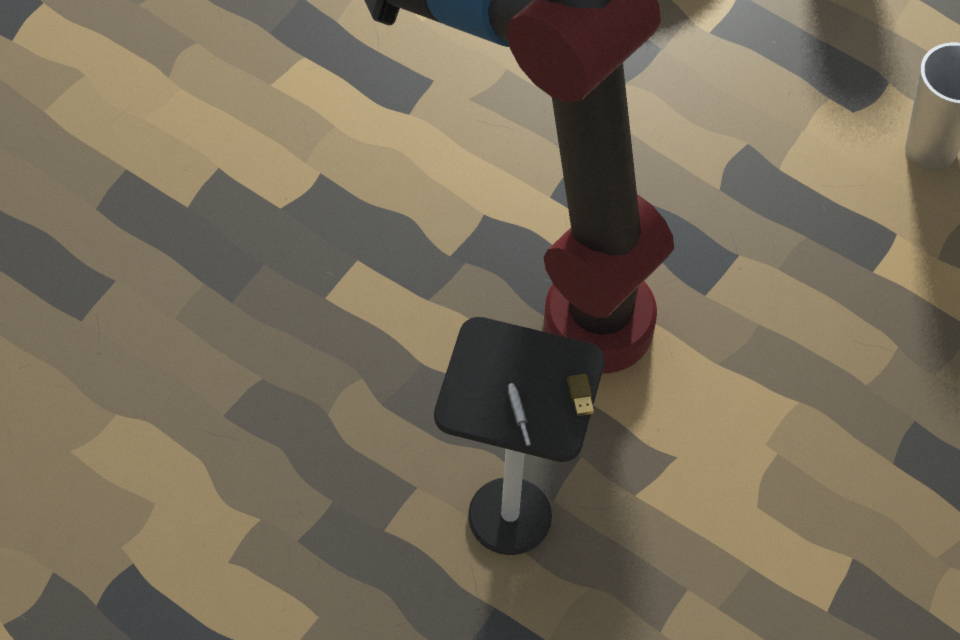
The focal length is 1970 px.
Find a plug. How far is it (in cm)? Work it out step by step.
Position in the image: (580, 394)
Edge pixels: (576, 375), (585, 414)
Size in the image = √((585 − 576)² + (414 − 375)²) = 40 px
Real size ≈ 2.9 cm
Distance from the camera = focal length × real size / size in the image = 1970 × 2.9 / 40 = 142.8 cm
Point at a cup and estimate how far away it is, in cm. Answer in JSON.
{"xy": [936, 110], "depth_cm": 169.7}
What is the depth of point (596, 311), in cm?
157.9
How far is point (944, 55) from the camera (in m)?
1.72
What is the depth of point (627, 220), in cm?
152.4
